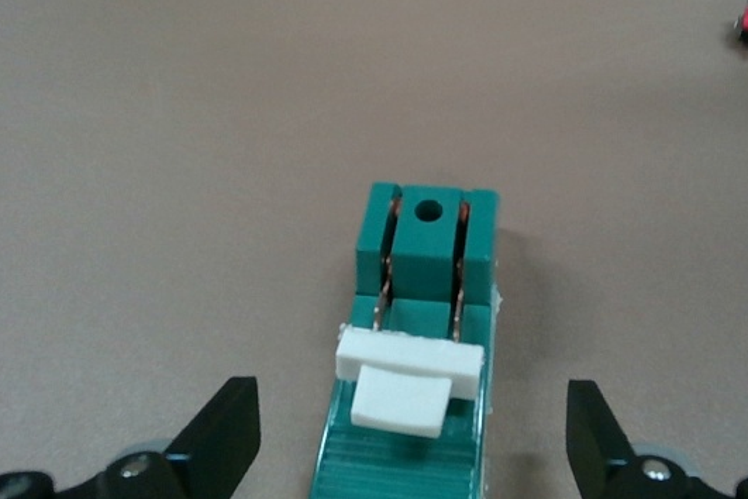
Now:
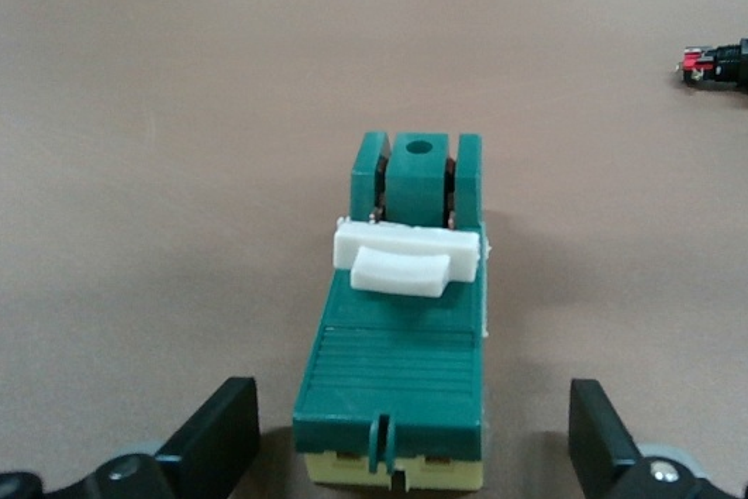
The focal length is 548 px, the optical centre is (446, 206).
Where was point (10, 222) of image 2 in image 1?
[31, 228]
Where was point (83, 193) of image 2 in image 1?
[97, 192]
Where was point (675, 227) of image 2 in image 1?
[701, 260]
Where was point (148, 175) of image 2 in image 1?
[159, 169]
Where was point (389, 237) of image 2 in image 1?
[391, 355]
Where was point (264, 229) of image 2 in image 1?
[276, 246]
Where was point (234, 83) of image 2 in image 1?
[242, 35]
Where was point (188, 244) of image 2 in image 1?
[203, 264]
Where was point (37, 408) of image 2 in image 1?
[79, 458]
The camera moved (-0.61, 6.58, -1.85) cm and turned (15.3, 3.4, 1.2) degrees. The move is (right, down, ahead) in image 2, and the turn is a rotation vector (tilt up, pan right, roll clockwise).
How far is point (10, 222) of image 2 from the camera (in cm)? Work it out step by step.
Match in image 1: (31, 228)
Lens distortion: small
With the camera's turn undone = (31, 228) rotated by (-15.3, -3.4, -1.2) degrees = (-44, 395)
Parallax in y = 395 − 222 = 173 px
Pixels from centre = 395 − 206 = 189 px
Depth = (focal length × move down − pixels from centre × move ahead) / parallax = (548 × 6.58 − 189 × (-1.85)) / 173 = (3605.84 − (-349.65)) / 173 = 3955.49 / 173 = 22.9 cm
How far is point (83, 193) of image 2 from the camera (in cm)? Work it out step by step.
Match in image 1: (97, 192)
Lens distortion: small
With the camera's turn undone = (97, 192) rotated by (-15.3, -3.4, -1.2) degrees = (38, 352)
Parallax in y = 352 − 193 = 159 px
Pixels from centre = 352 − 206 = 146 px
Depth = (focal length × move down − pixels from centre × move ahead) / parallax = (548 × 6.58 − 146 × (-1.85)) / 159 = (3605.84 − (-270.1)) / 159 = 3875.94 / 159 = 24.4 cm
